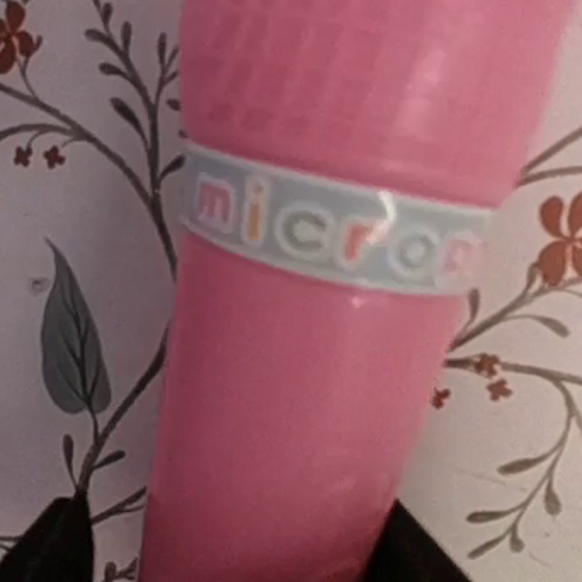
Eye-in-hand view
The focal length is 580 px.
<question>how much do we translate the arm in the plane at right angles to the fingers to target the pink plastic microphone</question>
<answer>15 mm right, 85 mm up</answer>
